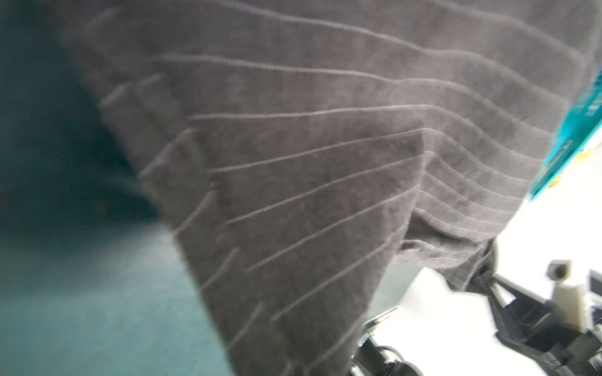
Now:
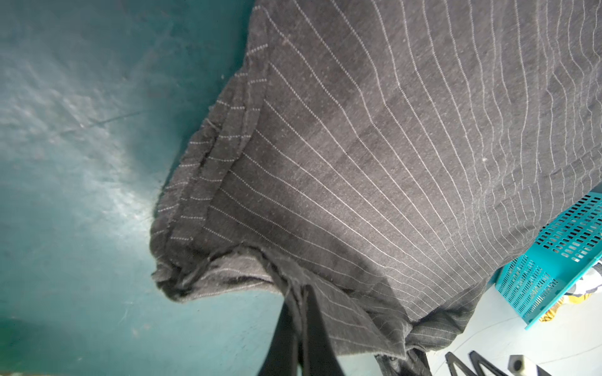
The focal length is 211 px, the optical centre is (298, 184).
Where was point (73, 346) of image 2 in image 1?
out of view
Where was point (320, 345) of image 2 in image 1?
on the gripper
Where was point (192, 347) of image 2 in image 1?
out of view
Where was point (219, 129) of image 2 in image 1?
moved
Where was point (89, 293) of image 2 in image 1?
out of view
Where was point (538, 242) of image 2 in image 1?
hidden
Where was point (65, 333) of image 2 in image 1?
out of view
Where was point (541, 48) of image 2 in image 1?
out of view
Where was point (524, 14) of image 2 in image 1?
out of view
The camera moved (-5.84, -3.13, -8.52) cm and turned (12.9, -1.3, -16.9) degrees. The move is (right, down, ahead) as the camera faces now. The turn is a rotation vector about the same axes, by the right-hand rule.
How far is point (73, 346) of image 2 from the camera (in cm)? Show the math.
In image 1: out of view, so can't triangulate
Estimated depth ≈ 11.2 cm
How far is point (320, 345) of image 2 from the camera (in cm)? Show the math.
In image 1: it moves with the camera, so can't triangulate
Estimated depth ≈ 6.6 cm
